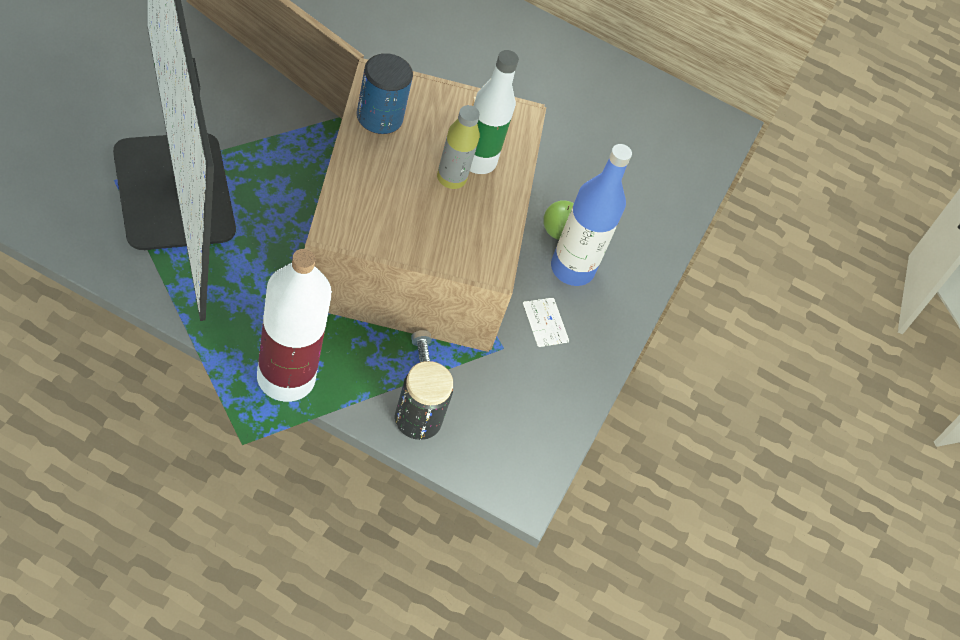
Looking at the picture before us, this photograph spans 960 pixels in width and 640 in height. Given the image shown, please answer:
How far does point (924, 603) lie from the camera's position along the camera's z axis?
3203mm

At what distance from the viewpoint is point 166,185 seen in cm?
229.7

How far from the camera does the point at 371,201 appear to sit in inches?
85.24

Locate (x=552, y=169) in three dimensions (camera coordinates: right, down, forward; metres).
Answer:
(0.125, -0.260, 2.481)

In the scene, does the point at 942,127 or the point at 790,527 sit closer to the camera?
the point at 790,527

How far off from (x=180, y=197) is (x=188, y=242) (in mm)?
83

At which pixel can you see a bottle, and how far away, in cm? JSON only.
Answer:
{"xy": [494, 113], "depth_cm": 211.6}

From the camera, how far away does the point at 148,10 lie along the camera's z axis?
91.70 inches

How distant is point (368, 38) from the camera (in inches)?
100.98

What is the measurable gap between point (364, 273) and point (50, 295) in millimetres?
1329

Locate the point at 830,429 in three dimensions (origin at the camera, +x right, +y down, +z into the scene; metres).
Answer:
(0.830, 0.259, 3.407)

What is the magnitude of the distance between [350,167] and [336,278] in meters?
0.17

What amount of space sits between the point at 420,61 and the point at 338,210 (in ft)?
1.71

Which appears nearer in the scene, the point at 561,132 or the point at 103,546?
the point at 561,132

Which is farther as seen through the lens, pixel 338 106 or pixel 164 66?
pixel 338 106

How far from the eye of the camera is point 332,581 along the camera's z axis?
9.740 feet

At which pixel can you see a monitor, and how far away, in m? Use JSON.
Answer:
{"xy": [189, 158], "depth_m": 1.991}

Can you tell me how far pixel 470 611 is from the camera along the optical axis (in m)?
2.99

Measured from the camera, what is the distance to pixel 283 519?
3.02m
